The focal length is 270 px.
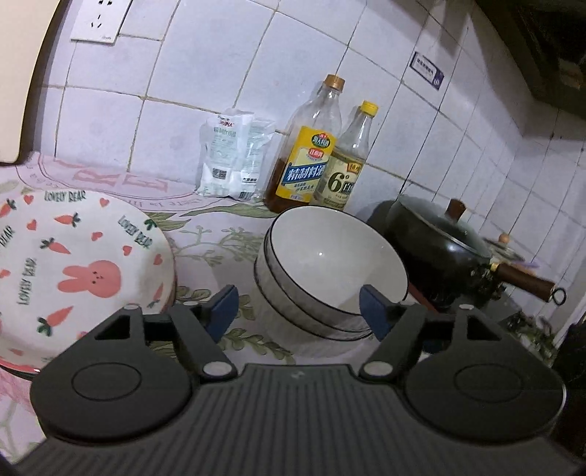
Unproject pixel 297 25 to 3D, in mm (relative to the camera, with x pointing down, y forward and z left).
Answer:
(-341, 374, -4)

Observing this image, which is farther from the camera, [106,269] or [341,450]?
[106,269]

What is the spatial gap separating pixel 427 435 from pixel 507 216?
118.6 centimetres

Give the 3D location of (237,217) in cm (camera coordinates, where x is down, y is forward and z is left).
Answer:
(-1.5, 40.7, 8.7)

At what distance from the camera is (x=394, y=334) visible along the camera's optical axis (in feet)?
0.248

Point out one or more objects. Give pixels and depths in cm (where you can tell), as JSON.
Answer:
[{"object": "lid", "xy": [434, 219], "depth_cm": 47.1}, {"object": "top plate", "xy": [77, 267], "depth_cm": 16.9}, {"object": "white packet", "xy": [233, 157], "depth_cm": 41.7}, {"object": "bowls", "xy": [330, 271]}, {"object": "yellow cap", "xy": [368, 109], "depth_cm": 46.6}, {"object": "yellow-labelled bottle", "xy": [306, 154], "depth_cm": 44.6}]

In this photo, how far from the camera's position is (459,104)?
589mm

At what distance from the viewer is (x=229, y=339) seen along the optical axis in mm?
211

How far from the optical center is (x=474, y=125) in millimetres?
651

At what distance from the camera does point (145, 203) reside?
13.46 inches

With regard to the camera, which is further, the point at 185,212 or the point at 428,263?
the point at 428,263

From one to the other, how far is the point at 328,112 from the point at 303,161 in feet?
0.313

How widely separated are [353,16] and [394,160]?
34.1 cm

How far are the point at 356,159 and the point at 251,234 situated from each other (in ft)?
0.810

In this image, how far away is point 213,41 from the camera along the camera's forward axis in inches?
13.54

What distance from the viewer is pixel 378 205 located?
2.177ft

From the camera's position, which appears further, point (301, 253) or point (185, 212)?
point (185, 212)

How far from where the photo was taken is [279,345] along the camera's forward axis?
0.222 m
